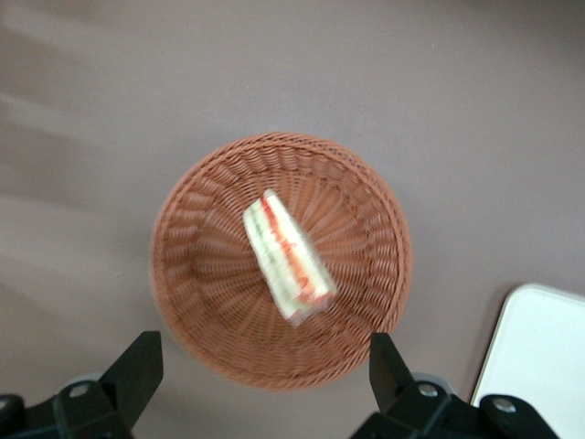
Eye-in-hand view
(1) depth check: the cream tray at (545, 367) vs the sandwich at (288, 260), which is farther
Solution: the cream tray
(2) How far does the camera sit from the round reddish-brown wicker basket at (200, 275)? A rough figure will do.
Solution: 44 centimetres
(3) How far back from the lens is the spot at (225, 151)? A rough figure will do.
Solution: 39 centimetres
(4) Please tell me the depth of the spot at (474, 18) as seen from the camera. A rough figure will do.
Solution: 43 centimetres
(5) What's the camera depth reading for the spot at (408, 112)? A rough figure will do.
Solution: 44 centimetres
